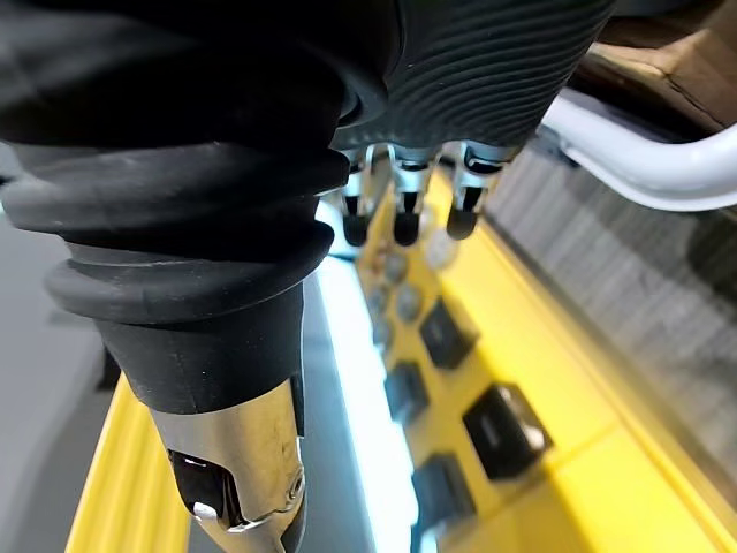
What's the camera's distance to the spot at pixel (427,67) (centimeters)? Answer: about 6.8cm
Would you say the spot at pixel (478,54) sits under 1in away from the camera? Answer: nope
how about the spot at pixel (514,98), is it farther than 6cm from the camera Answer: yep
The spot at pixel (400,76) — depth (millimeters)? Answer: about 69mm
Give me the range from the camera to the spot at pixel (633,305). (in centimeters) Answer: about 54.6cm
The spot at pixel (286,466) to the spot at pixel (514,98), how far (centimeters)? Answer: about 10.7cm
